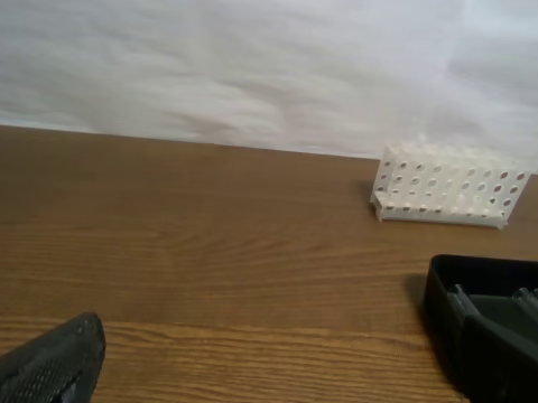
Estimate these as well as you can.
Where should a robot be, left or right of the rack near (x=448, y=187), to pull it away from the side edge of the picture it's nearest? left
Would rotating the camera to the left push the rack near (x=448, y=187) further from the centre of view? yes
